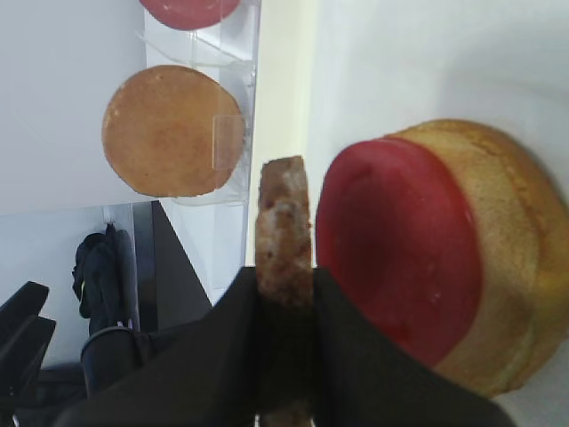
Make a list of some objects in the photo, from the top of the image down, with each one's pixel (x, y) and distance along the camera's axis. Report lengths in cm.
- clear plastic container: [226, 52]; 35.1 cm
- brown burger bun: [521, 221]; 11.6 cm
- red tomato slice: [395, 228]; 14.6 cm
- black bag: [97, 285]; 129.8 cm

